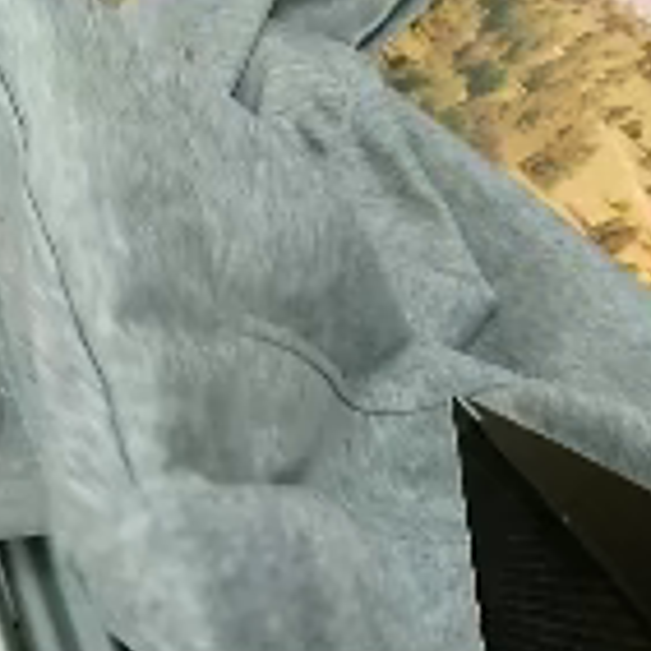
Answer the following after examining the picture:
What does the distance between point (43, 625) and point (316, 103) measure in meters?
0.290

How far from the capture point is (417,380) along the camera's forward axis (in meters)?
0.450

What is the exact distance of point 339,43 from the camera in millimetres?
588

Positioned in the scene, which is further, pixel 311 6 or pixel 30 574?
pixel 311 6

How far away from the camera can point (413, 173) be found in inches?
20.85

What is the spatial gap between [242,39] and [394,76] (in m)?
0.104

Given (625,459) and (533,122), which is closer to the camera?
(625,459)

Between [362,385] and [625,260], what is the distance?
6.12 inches

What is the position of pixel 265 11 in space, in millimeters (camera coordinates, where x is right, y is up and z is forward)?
(-33, 175, 588)

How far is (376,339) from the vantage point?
0.447 m

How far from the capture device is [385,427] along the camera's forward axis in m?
0.440

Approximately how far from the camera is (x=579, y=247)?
487 millimetres

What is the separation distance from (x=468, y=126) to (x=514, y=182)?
3.37 inches

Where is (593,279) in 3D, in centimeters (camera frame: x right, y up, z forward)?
(11.6, 2.0, 47.5)

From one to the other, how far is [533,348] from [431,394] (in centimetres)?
5.2

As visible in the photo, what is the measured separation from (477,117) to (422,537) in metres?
0.275

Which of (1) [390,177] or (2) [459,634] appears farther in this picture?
(1) [390,177]

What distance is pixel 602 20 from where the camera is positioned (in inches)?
24.56

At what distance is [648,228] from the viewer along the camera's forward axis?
52.9 cm

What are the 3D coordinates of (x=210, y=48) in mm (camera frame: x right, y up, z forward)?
(-63, 152, 577)

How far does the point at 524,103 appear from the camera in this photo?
0.598 metres
